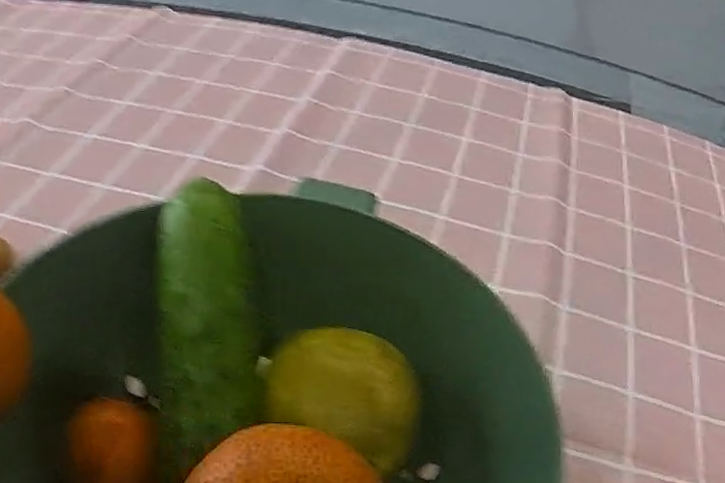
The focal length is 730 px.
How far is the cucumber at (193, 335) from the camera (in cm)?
24.1
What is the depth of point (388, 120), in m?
0.462
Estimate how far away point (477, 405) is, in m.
0.247
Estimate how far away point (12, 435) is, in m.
0.239
